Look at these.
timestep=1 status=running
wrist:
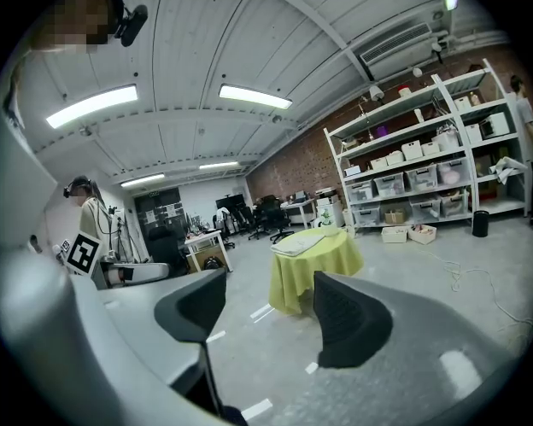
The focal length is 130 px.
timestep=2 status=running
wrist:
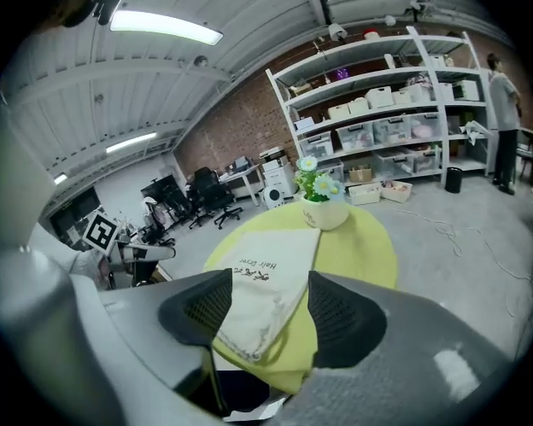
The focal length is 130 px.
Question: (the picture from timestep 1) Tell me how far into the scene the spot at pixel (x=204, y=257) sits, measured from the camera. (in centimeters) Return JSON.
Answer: {"answer_cm": 196}

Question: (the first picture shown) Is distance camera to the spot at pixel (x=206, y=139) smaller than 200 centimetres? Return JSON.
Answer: {"answer": false}

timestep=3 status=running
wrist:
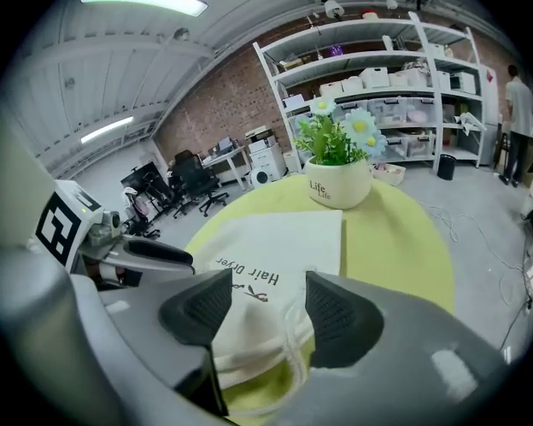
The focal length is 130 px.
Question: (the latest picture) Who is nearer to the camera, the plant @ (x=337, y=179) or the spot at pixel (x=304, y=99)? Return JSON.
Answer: {"answer": "plant @ (x=337, y=179)"}

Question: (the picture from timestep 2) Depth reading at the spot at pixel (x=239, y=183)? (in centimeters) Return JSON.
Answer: {"answer_cm": 328}

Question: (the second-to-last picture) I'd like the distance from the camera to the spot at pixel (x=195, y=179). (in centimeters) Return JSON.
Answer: {"answer_cm": 225}

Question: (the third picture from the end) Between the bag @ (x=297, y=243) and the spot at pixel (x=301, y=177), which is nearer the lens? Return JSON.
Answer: {"answer": "bag @ (x=297, y=243)"}

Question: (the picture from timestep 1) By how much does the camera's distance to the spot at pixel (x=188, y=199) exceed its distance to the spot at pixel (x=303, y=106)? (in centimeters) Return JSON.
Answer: {"answer_cm": 225}

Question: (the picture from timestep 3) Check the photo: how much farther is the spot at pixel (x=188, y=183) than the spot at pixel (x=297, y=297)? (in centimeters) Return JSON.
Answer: {"answer_cm": 195}

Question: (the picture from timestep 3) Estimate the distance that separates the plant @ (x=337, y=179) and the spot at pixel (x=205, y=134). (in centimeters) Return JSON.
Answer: {"answer_cm": 333}

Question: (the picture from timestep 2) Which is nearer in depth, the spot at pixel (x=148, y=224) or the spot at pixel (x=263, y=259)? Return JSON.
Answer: {"answer": "spot at pixel (x=263, y=259)"}

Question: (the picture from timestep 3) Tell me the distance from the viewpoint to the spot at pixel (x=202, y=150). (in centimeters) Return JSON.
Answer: {"answer_cm": 287}

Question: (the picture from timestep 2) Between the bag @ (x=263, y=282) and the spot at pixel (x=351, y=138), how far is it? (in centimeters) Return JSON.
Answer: {"answer_cm": 169}

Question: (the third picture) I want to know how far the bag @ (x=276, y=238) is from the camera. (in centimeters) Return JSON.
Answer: {"answer_cm": 20}

